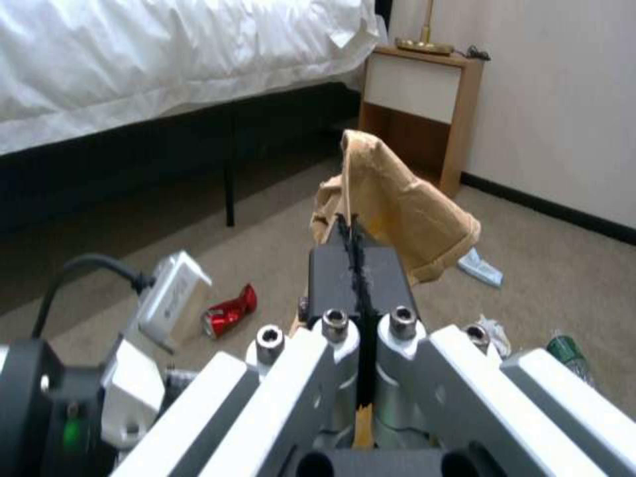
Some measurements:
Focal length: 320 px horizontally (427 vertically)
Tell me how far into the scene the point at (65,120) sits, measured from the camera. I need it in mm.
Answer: Roughly 589 millimetres.
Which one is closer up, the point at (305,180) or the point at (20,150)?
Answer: The point at (20,150).
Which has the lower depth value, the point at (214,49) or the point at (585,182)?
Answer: The point at (214,49).
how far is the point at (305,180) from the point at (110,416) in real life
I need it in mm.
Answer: Roughly 1310 millimetres.
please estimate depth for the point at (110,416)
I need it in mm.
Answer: Roughly 160 millimetres.
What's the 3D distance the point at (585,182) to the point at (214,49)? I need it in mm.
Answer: Roughly 1427 millimetres.
